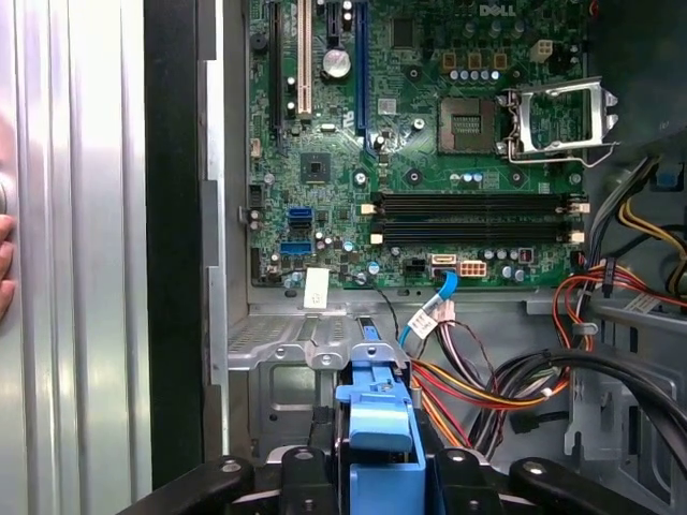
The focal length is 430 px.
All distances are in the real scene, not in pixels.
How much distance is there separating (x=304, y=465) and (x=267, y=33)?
0.964 feet

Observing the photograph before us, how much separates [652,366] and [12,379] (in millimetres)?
444

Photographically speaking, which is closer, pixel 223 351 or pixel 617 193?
pixel 223 351

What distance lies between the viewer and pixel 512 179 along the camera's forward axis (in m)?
0.31

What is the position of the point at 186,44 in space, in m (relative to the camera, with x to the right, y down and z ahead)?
(-0.056, -0.078, 0.149)

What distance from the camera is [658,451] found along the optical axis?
29.6 centimetres

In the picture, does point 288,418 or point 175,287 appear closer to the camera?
point 175,287

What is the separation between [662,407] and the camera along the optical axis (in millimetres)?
220

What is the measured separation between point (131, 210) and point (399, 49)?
235mm

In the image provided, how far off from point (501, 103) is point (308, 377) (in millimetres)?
248

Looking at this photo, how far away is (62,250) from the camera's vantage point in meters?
0.33

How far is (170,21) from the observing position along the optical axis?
5.85 inches

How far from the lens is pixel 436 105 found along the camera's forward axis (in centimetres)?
30.7

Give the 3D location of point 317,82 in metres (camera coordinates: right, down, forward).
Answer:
(-0.019, -0.130, 0.303)

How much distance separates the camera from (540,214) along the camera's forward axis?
12.05 inches

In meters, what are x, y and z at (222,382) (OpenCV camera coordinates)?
(-0.046, 0.045, 0.160)

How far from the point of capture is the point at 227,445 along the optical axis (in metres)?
0.16

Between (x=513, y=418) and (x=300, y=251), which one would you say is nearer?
(x=300, y=251)

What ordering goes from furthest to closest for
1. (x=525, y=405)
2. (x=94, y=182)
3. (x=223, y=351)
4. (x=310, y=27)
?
1. (x=94, y=182)
2. (x=310, y=27)
3. (x=525, y=405)
4. (x=223, y=351)

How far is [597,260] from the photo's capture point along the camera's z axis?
0.974 feet

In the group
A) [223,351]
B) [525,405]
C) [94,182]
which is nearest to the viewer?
[223,351]

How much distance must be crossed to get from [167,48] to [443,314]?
0.23 m
